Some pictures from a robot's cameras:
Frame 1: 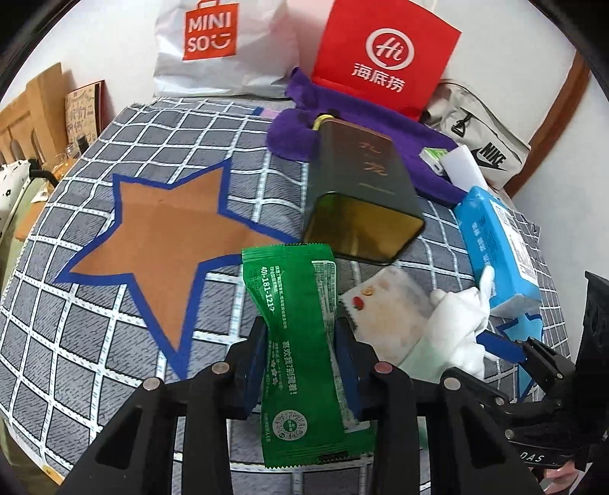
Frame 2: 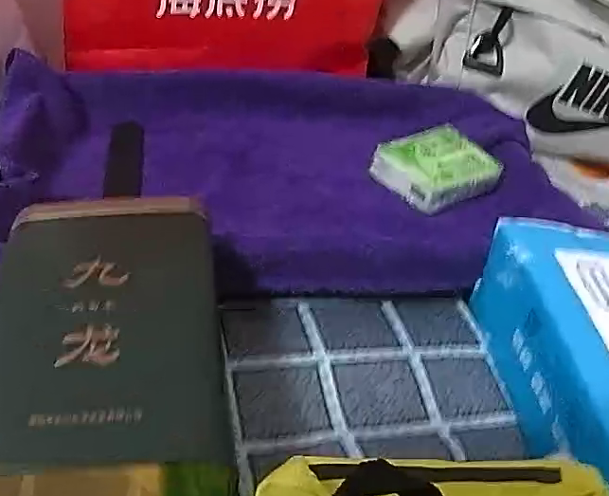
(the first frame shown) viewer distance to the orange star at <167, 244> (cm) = 15
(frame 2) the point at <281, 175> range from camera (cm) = 36
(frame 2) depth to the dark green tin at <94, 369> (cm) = 15
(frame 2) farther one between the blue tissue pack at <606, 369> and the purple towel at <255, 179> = purple towel
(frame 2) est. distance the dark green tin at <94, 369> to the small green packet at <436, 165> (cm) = 26
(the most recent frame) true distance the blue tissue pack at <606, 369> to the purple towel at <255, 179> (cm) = 23
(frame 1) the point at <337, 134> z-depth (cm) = 17
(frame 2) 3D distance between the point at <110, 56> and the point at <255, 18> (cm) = 11
